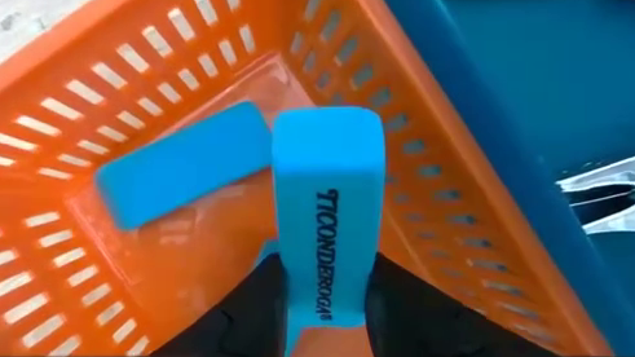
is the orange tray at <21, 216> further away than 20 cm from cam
no
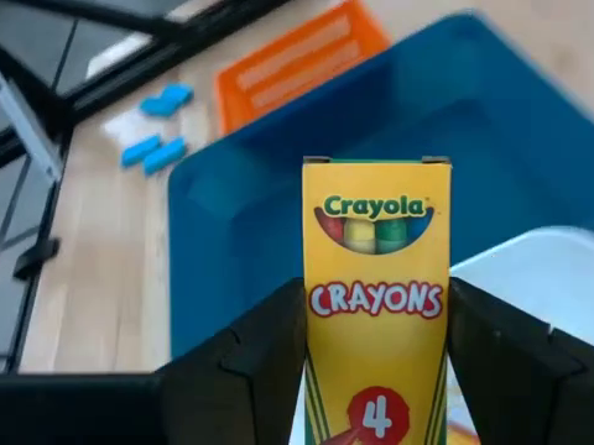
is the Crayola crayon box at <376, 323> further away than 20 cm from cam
no
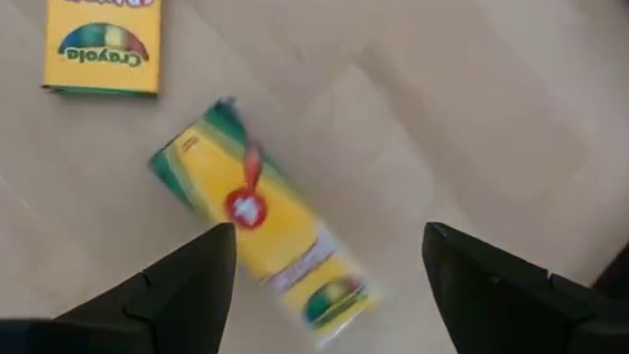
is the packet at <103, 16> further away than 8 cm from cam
yes
